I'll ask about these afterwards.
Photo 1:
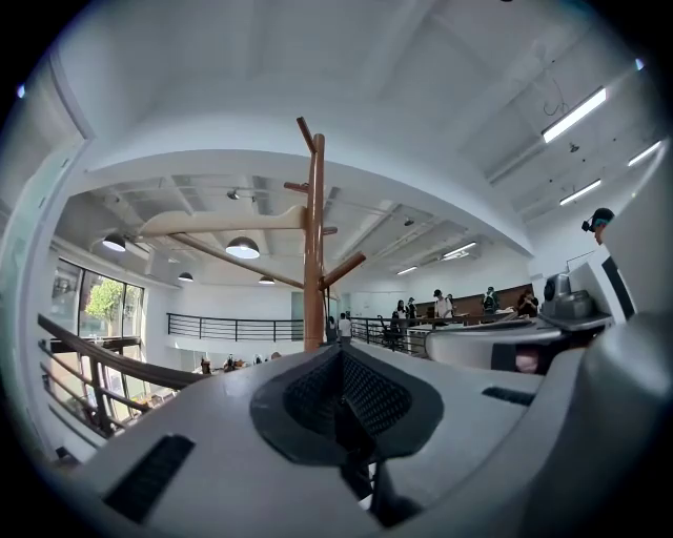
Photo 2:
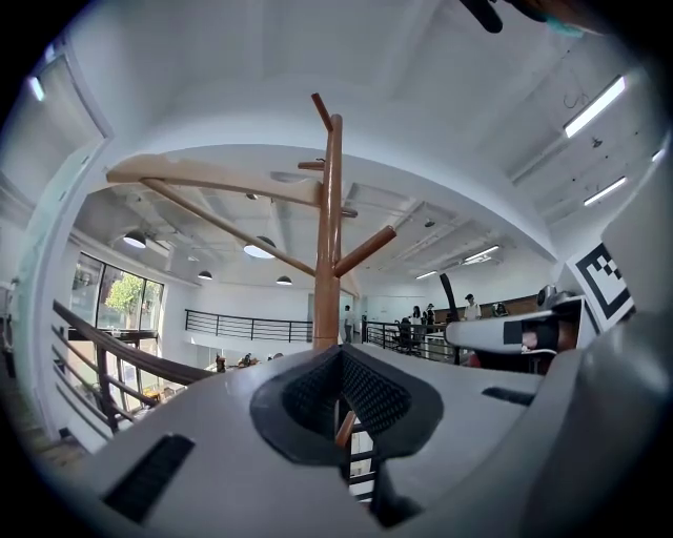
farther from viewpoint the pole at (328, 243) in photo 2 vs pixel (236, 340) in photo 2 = pixel (236, 340) in photo 2
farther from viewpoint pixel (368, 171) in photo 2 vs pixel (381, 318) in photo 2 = pixel (381, 318) in photo 2
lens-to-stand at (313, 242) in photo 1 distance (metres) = 0.28
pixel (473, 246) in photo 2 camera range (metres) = 4.25
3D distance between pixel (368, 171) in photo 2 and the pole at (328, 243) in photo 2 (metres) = 1.06
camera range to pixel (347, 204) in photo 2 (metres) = 3.29
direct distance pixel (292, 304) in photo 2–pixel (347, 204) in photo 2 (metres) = 4.26
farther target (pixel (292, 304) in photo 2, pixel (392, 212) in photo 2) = pixel (292, 304) in photo 2
